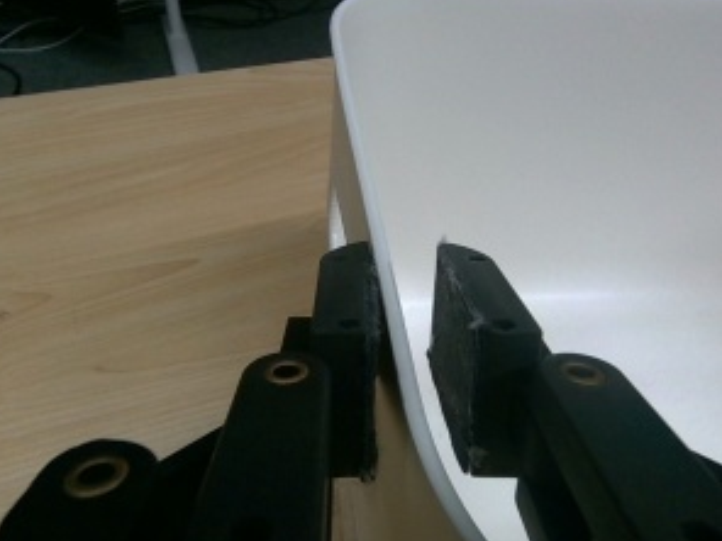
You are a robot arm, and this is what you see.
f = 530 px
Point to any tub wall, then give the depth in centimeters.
628,164, 24.1 centimetres
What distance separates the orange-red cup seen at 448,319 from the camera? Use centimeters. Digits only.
orange-red cup not found
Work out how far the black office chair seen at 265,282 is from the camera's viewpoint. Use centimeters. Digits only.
not in view
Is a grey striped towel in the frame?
no
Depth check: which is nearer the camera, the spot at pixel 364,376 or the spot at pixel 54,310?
spot at pixel 364,376
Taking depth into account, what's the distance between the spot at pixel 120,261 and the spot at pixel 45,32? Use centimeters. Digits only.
183.5
